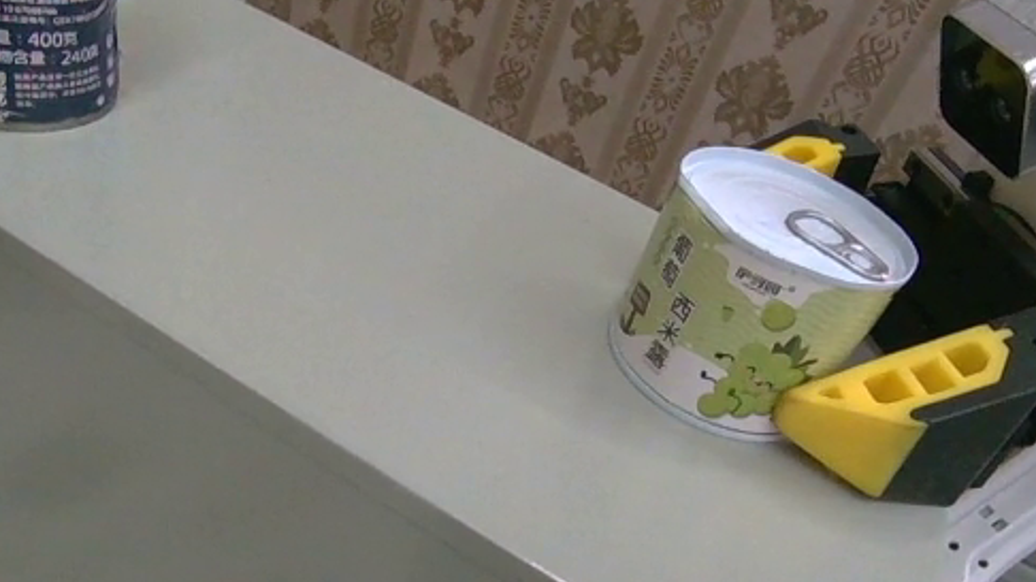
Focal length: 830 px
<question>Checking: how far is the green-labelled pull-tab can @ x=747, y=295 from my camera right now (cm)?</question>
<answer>approx. 23.2 cm</answer>
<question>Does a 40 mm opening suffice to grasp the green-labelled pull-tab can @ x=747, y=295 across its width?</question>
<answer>no</answer>
